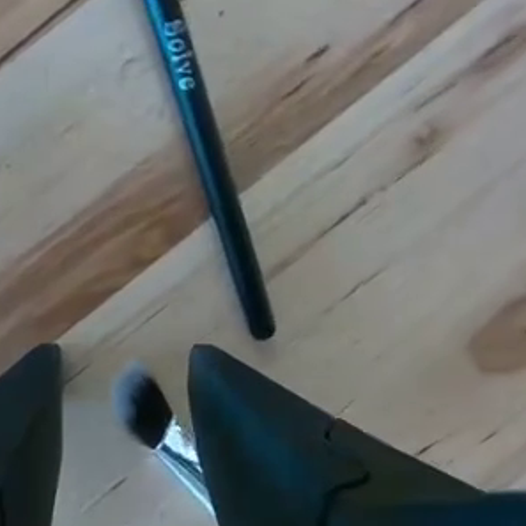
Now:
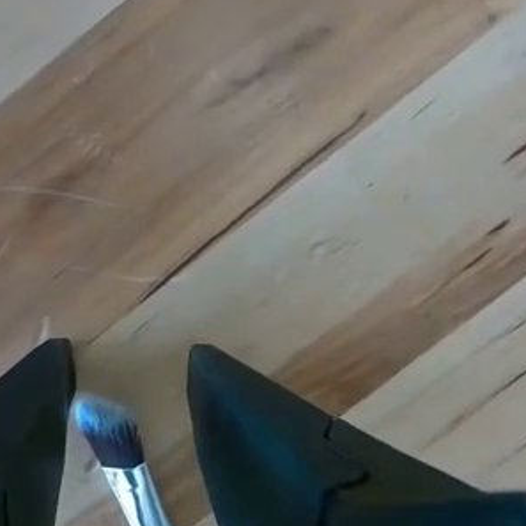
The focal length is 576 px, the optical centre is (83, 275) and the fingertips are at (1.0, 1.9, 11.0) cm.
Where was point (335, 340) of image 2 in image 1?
[149, 174]
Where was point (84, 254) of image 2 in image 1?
out of view
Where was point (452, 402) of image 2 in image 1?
[277, 247]
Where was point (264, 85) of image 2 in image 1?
out of view
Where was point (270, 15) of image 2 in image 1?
out of view
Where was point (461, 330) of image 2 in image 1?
[284, 163]
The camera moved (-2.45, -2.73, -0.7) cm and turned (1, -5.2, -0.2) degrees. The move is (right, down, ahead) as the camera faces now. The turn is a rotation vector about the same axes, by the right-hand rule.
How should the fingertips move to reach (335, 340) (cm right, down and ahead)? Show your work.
Same point in image 1: (149, 174)
Lens distortion: small
Without the rotation = (149, 174) rotated by (-1, 5.2, 0.2) degrees = (203, 183)
Parallax in y = 183 − 340 = -157 px
Pixels from centre = 183 − 275 = -92 px
Depth = (focal length × move down − pixels from centre × move ahead) ÷ parallax = (576 × (-2.73) − (-92) × (-0.7)) ÷ (-157) = (-1572.48 − 64.4) ÷ (-157) = -1636.88 ÷ (-157) = 10.4 cm
Right of the camera = (x − centre x) × depth ÷ focal length = (335 − 83) × 10.4 ÷ 576 = 4.6 cm
Down from the camera = (y − centre y) × depth ÷ focal length = (340 − 275) × 10.4 ÷ 576 = 1.2 cm
From the fingertips = (right, down, depth) − fingertips = (4.6, 1.2, 10.4) − (1.0, 1.9, 11.0) = (3.6, -0.7, -0.6) cm
If I closed now, would that point be between the fingertips? maybe
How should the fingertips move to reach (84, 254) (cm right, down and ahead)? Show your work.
Same point in image 1: out of view, so can't triangulate
Estimated depth ≈ 9.7 cm
Right of the camera = (x − centre x) × depth ÷ focal length = (84 − 83) × 9.7 ÷ 576 = 0.0 cm
Down from the camera = (y − centre y) × depth ÷ focal length = (254 − 275) × 9.7 ÷ 576 = -0.4 cm
From the fingertips = (right, down, depth) − fingertips = (0.0, -0.4, 9.7) − (1.0, 1.9, 11.0) = (-1.0, -2.3, -1.3) cm
If I closed now, would that point be between the fingertips? no
